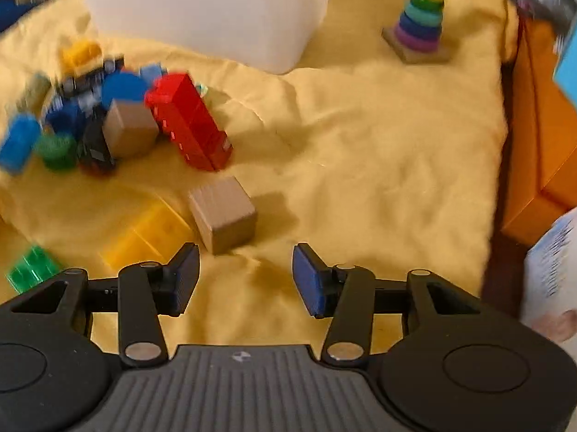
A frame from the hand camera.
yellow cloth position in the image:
(367, 147)
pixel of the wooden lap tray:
wooden lap tray not visible
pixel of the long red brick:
(191, 126)
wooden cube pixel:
(223, 213)
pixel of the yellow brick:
(147, 237)
